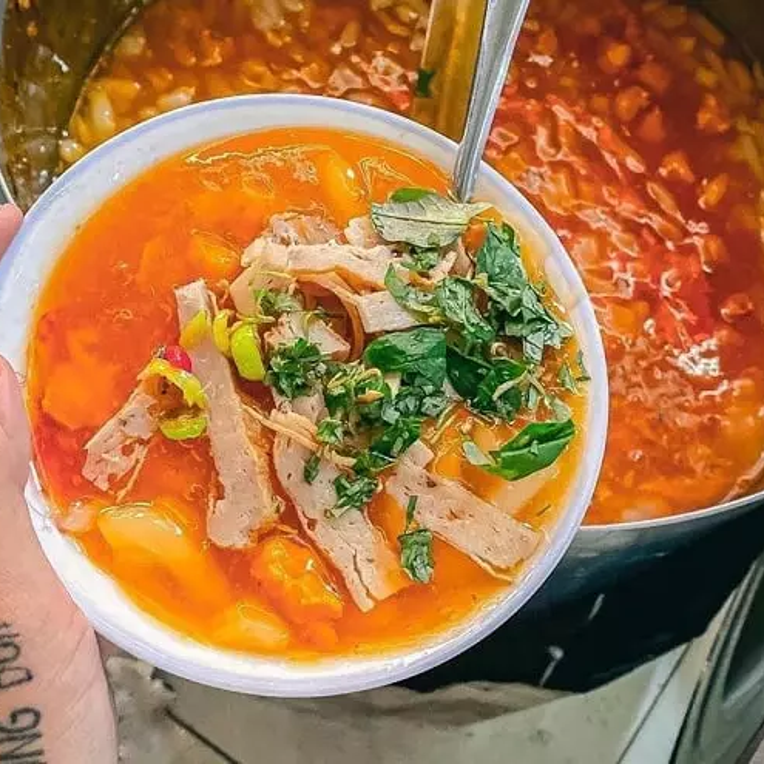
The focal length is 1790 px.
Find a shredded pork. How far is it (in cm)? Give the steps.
Position in the image: (227, 439)
Endpoints: (193, 281), (252, 544)
Apparent span = √((252 − 193)² + (544 − 281)²) = 270 px
Real span ≈ 5.6 cm
Distance from the camera = focal length × real span / apparent span = 1790 × 5.6 / 270 = 37.1 cm
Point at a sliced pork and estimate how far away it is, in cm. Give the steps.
Position in the image: (320, 499)
Endpoints: (267, 338), (372, 607)
Apparent span = √((372 − 267)² + (607 − 338)²) = 289 px
Real span ≈ 6.0 cm
Distance from the camera = focal length × real span / apparent span = 1790 × 6.0 / 289 = 37.2 cm
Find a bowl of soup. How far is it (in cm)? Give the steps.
Position in the image: (300, 392)
Endpoints: (54, 184), (531, 591)
Apparent span = √((531 − 54)² + (591 − 184)²) = 627 px
Real span ≈ 13.3 cm
Distance from the camera = focal length × real span / apparent span = 1790 × 13.3 / 627 = 38.0 cm
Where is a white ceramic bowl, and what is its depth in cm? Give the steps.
Position in the image: (17, 332)
Endpoints: (147, 124), (406, 675)
Apparent span = √((406 − 147)² + (675 − 124)²) = 609 px
Real span ≈ 13.2 cm
Distance from the camera = focal length × real span / apparent span = 1790 × 13.2 / 609 = 38.8 cm
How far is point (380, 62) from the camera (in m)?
0.493
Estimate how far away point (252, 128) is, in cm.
40.3
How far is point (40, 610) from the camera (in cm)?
38.4
